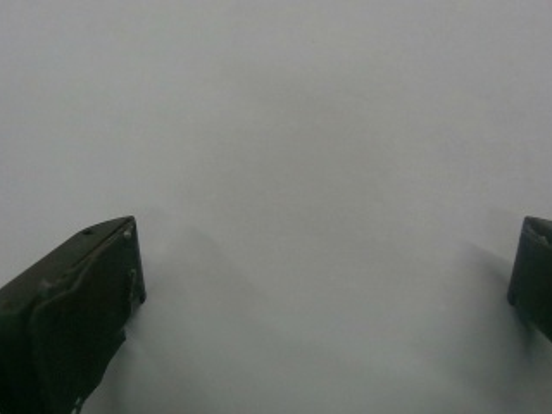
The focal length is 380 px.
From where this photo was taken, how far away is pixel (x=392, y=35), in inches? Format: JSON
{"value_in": 5.6}
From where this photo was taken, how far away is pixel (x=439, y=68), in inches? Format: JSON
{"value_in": 5.3}
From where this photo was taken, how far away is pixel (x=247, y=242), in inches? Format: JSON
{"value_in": 4.7}
